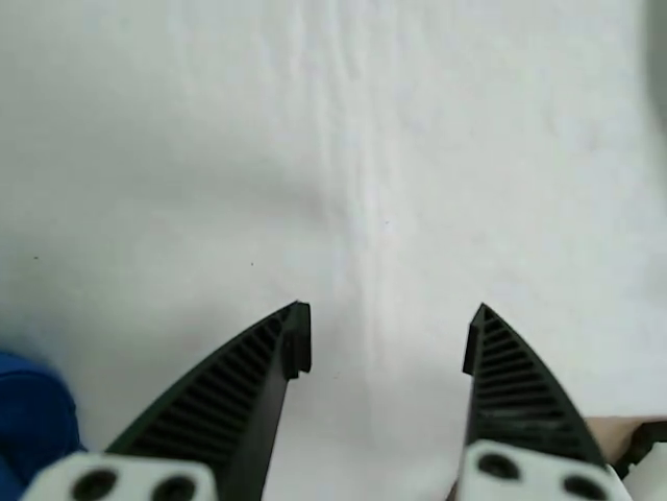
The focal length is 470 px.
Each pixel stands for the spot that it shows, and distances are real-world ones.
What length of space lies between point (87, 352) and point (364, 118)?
143 millimetres

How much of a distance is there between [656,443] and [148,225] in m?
0.227

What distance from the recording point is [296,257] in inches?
6.82

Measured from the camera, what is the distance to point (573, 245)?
6.69 inches

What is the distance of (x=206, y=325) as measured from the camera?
185 mm

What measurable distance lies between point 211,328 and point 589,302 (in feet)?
0.477

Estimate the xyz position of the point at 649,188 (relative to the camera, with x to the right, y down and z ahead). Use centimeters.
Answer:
(10.8, -2.1, 16.2)

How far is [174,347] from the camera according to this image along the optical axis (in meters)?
0.189

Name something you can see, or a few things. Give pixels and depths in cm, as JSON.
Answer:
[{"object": "table", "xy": [314, 157], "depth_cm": 15.9}]

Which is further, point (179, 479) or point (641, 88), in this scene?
point (641, 88)

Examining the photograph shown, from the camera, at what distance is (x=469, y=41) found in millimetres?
145

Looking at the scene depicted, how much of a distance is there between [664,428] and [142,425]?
0.216 m

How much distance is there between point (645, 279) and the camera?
174 millimetres

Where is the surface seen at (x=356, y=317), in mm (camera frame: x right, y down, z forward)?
(9, 26, 183)

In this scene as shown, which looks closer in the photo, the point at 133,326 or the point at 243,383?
the point at 243,383

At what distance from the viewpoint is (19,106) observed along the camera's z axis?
15.5cm

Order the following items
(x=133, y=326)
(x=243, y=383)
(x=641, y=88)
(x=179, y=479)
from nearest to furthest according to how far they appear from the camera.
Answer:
(x=179, y=479) < (x=243, y=383) < (x=641, y=88) < (x=133, y=326)

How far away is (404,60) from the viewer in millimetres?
147
